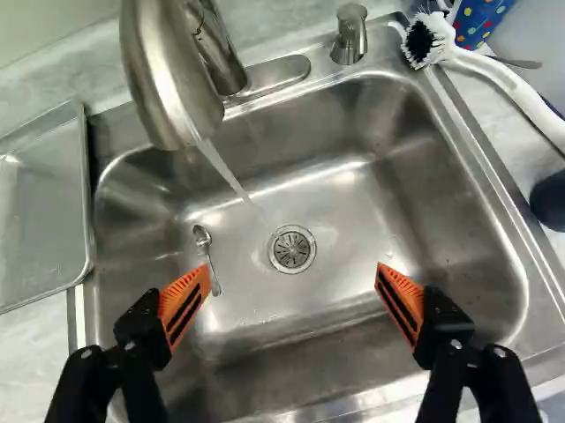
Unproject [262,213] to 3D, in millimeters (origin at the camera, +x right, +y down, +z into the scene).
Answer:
(-69, -17, 512)

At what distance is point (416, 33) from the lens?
288 millimetres

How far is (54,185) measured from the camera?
1.146 ft

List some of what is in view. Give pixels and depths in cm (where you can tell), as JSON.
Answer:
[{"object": "white-handled brush", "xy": [503, 79], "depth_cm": 27.7}, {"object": "small spoon", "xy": [209, 257], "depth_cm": 50.4}, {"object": "drain", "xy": [291, 249], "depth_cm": 50.0}, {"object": "faucet", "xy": [163, 84], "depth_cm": 11.2}, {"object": "metal tray", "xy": [40, 203]}]

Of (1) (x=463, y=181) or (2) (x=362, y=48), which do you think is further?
(1) (x=463, y=181)

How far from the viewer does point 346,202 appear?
1.614 feet

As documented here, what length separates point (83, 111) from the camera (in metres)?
0.355

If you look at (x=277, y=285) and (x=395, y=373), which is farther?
(x=277, y=285)

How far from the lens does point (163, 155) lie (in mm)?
366

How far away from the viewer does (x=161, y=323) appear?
0.115 meters

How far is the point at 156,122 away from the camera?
0.118 m

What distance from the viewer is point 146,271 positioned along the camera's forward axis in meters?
0.376

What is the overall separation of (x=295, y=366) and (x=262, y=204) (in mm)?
335

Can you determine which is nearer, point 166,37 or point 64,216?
point 166,37

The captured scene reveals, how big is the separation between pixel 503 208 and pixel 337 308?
0.327 metres

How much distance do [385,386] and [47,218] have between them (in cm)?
54.2

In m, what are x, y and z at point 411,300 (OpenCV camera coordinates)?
(0.075, 0.049, 0.130)

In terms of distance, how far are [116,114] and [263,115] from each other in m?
0.261
